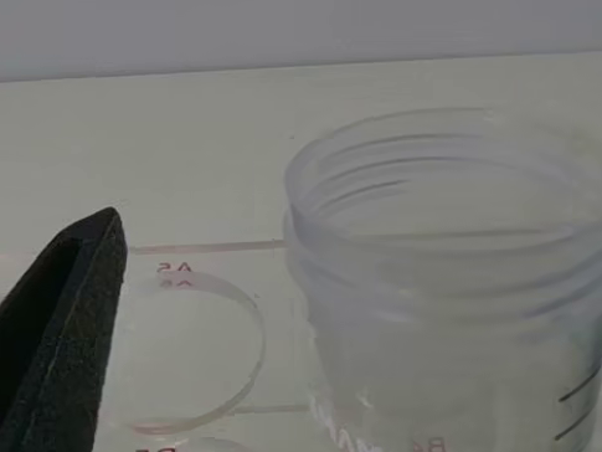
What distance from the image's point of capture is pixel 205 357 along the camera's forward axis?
0.691 feet

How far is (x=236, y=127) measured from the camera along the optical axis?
0.282m

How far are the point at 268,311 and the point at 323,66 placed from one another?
0.120 meters

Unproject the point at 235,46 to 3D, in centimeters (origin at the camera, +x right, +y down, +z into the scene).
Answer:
(-2.4, -6.7, 30.6)

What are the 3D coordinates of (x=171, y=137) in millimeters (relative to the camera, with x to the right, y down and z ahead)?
(-44, -30, 280)

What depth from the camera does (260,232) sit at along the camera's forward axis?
0.802 feet

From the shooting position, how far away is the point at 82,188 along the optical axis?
262 millimetres

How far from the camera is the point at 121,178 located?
0.873 ft

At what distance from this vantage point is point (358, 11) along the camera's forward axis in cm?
29.6

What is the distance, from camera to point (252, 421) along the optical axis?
19.3cm

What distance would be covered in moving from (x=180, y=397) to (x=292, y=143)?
0.349 ft

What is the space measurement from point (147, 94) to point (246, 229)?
81 mm

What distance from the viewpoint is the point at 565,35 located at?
0.992 feet

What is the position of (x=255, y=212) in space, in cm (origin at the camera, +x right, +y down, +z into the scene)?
(-1.4, -0.4, 25.0)

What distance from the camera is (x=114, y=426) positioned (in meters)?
0.196
